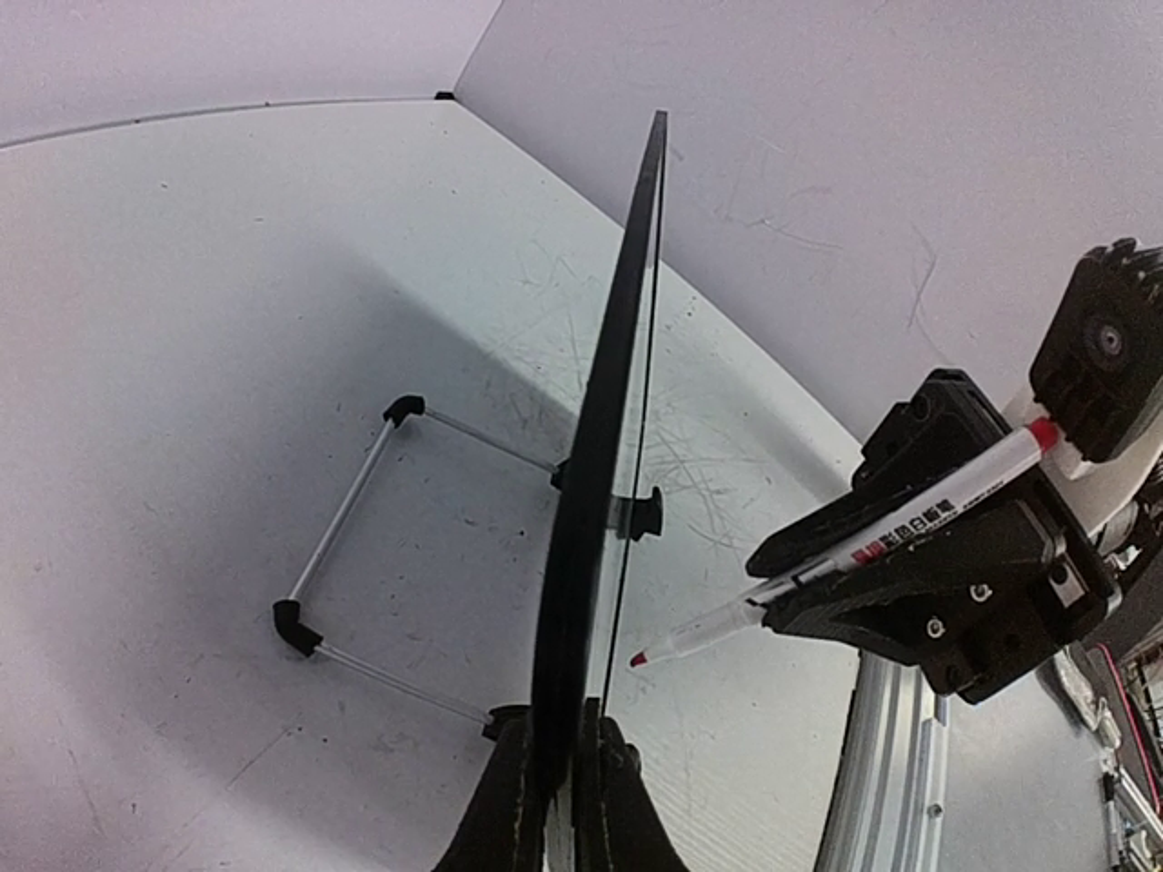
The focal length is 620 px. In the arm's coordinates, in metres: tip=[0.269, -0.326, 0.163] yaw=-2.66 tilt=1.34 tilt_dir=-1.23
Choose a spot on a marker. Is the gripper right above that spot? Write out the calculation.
Marker: at (1007, 458)
Where the gripper would land: (354, 845)
Gap right in the image ~ 0.100 m
Gap up in the image ~ 0.059 m
Image right, in the arm's axes = (cos(yaw), sin(yaw)) = (cos(-2.66), sin(-2.66)) = (-0.886, -0.463)
Image up, in the arm's axes = (-sin(yaw), cos(yaw)) = (0.463, -0.886)
Move = gap right * image right + gap up * image up = 0.100 * (-0.886, -0.463) + 0.059 * (0.463, -0.886) = (-0.061, -0.099) m
Goal = tip + move = (0.269, -0.326) + (-0.061, -0.099) = (0.208, -0.425) m
Distance to move = sqrt((-0.061)**2 + (-0.099)**2) = 0.116 m
Lined up (within 0.02 m)? 0.116 >= 0.02, so no
